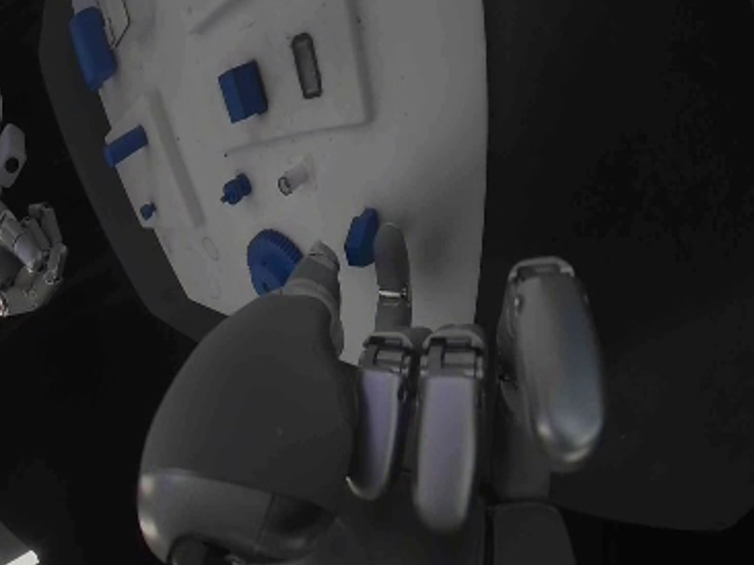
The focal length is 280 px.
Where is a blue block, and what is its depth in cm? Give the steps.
Pixel: (242, 87)
Edges: (237, 69), (250, 117)
Span in the image = sqrt((250 - 237)^2 + (117 - 69)^2) = 50 px
True span ≈ 2.1 cm
Depth = focal length * true span / span in the image = 280 * 2.1 / 50 = 11.8 cm
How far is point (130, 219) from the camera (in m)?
0.380
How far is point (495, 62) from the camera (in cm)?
8.6
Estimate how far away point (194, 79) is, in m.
0.145
